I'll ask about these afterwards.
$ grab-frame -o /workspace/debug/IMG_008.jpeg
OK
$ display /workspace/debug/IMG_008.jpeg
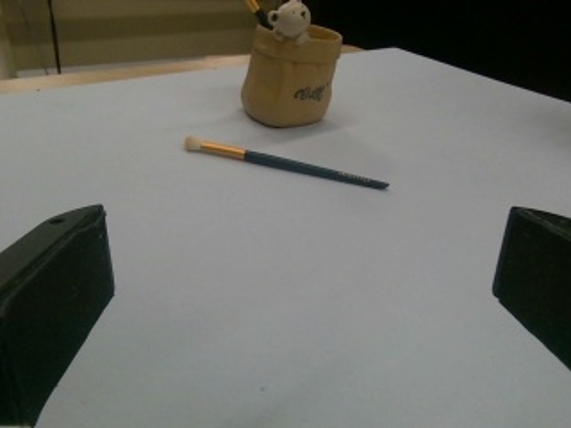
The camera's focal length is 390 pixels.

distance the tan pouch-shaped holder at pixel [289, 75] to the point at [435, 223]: 16.7 cm
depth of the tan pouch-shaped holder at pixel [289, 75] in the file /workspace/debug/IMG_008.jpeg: 32.5 cm
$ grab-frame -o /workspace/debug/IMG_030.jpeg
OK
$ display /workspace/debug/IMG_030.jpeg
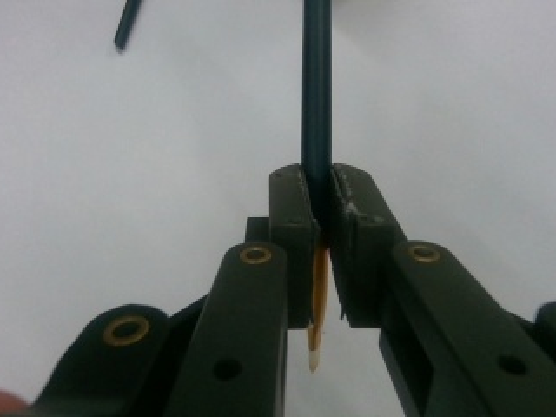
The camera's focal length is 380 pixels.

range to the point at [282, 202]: 9.0 cm
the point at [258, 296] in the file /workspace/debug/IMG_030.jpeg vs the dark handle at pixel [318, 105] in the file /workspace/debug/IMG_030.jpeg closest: the point at [258, 296] in the file /workspace/debug/IMG_030.jpeg
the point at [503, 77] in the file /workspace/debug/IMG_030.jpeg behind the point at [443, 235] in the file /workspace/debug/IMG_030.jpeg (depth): 2.5 cm
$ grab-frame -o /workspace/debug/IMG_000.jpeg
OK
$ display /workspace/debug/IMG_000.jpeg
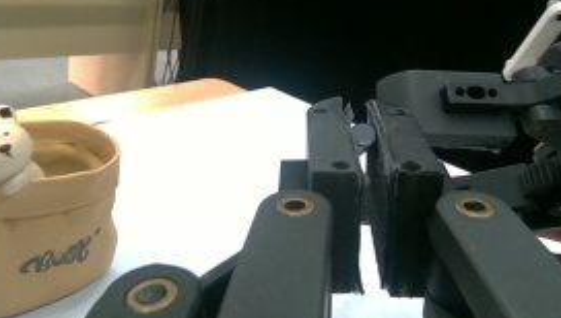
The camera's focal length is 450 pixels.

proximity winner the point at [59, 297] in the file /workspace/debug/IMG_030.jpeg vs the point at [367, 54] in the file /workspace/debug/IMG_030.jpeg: the point at [59, 297] in the file /workspace/debug/IMG_030.jpeg
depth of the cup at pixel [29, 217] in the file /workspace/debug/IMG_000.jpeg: 21.4 cm
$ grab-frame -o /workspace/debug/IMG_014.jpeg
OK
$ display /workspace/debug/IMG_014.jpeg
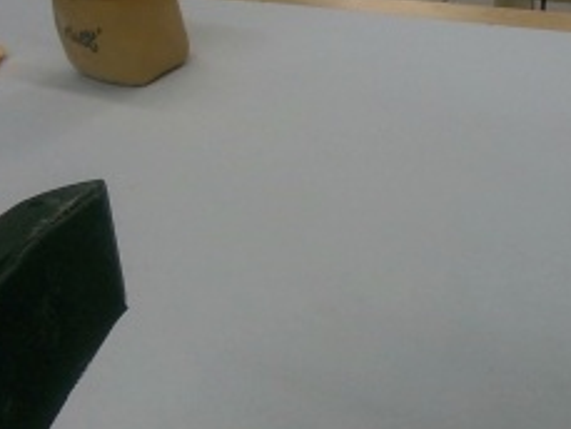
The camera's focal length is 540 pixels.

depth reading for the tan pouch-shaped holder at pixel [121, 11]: 34.2 cm
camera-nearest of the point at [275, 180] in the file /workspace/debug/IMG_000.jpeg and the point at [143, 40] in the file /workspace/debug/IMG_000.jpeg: the point at [275, 180] in the file /workspace/debug/IMG_000.jpeg
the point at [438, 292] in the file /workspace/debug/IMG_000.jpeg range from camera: 8.1 cm
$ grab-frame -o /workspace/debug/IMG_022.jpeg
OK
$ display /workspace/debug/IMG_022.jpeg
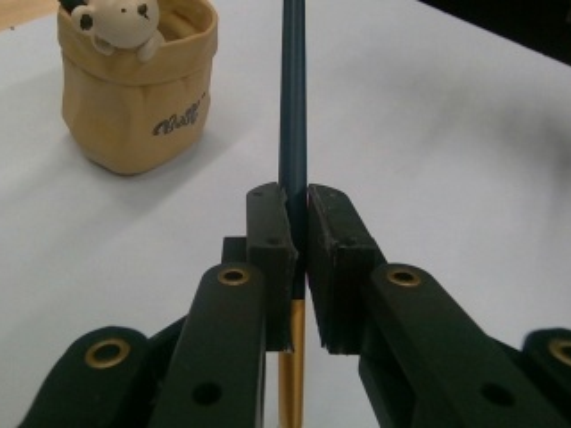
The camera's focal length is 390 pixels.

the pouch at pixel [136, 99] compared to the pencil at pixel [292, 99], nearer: the pencil
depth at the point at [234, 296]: 6.6 cm
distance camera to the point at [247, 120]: 27.5 cm
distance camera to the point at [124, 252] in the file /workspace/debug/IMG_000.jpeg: 29.3 cm
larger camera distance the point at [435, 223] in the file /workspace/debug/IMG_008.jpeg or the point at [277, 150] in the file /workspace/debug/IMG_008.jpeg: the point at [277, 150] in the file /workspace/debug/IMG_008.jpeg
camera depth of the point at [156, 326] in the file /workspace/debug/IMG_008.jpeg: 16.7 cm
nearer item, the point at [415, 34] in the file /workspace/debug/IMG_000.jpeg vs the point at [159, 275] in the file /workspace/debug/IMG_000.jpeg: the point at [159, 275] in the file /workspace/debug/IMG_000.jpeg
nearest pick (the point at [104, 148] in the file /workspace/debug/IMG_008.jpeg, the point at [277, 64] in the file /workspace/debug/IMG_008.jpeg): the point at [104, 148] in the file /workspace/debug/IMG_008.jpeg
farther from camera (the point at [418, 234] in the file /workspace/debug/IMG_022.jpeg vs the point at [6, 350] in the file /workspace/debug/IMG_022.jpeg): the point at [418, 234] in the file /workspace/debug/IMG_022.jpeg
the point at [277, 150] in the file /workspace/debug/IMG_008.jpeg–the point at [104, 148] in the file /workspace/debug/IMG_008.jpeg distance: 13.3 cm
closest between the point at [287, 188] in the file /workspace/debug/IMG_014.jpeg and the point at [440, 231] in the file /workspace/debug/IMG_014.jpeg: the point at [440, 231] in the file /workspace/debug/IMG_014.jpeg
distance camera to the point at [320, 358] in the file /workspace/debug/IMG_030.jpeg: 14.7 cm
